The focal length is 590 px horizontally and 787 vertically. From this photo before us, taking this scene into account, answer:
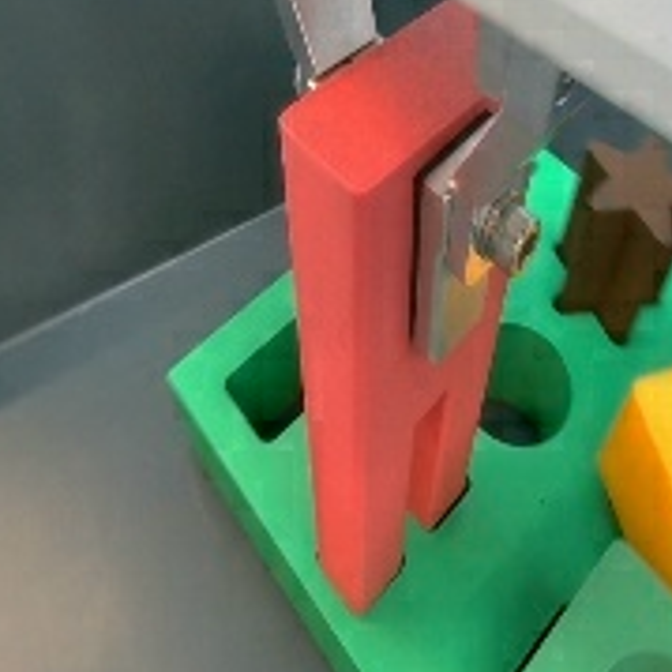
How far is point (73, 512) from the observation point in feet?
0.978

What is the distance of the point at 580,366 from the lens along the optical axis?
0.884 feet

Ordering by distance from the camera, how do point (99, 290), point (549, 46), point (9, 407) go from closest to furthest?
point (549, 46) < point (9, 407) < point (99, 290)

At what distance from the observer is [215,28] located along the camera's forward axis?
34.0cm

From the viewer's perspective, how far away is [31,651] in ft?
0.873

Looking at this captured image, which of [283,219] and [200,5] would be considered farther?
[283,219]

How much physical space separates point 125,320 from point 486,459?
0.223 meters

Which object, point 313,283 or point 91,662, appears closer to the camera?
point 313,283

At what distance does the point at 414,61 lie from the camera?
124 mm

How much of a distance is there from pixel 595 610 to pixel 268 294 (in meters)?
0.187

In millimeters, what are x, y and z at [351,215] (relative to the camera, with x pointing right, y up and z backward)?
(3, 16, -109)

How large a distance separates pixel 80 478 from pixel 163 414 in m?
0.048

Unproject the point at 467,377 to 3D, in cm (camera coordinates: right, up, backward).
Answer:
(4.2, -1.0, -18.3)

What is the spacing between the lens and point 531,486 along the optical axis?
24.1cm

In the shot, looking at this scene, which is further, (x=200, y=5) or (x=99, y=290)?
(x=99, y=290)

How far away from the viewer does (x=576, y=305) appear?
281 millimetres

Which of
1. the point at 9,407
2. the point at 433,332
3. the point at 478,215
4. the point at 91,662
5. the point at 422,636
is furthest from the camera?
the point at 9,407

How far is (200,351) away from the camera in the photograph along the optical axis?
28.0 centimetres

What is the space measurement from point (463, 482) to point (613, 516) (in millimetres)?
65

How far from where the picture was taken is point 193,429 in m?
0.276

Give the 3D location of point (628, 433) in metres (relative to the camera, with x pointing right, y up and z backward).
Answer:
(0.108, -0.027, -0.208)

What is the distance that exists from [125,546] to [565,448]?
0.693ft

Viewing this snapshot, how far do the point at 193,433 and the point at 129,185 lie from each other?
131mm
